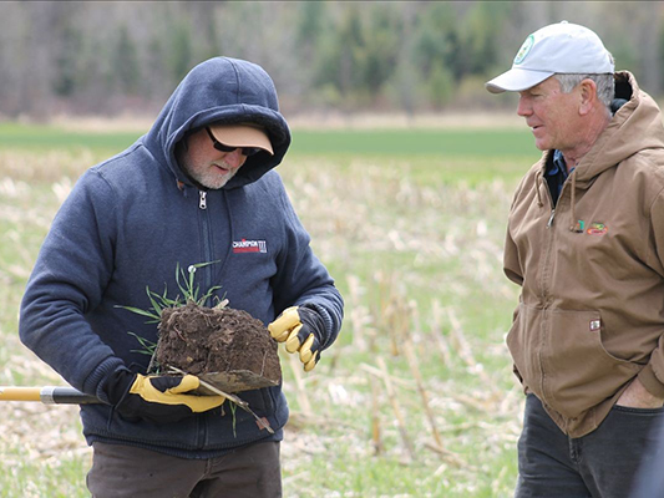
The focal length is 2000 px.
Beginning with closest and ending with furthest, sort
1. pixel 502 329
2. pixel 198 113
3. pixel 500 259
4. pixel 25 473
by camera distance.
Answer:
pixel 198 113 → pixel 25 473 → pixel 502 329 → pixel 500 259

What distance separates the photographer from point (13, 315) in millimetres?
20516

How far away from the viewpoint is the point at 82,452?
12578mm

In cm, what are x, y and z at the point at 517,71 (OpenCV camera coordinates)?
(70, -67, 750)

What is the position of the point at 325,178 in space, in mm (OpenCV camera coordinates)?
(-142, -1600, 45376)

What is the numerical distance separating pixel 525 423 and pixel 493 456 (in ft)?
17.2

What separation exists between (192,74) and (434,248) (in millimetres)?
22735

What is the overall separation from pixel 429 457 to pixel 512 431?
1.06 metres

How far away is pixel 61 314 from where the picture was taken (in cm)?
660

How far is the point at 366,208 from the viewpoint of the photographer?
1533 inches

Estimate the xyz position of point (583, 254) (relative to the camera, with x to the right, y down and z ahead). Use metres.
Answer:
(0.91, 0.02, 7.19)

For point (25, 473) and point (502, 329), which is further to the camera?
point (502, 329)

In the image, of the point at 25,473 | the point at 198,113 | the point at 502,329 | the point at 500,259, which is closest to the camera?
the point at 198,113

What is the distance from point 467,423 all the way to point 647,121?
712cm

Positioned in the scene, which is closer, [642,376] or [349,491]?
[642,376]

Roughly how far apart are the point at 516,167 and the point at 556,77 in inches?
2272

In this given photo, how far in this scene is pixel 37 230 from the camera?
3191 cm

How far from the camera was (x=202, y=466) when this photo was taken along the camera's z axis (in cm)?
720

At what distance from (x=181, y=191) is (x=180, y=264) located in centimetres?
29

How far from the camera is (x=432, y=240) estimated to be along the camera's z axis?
1278 inches

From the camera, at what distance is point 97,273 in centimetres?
681

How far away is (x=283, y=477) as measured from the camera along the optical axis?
12.2 meters
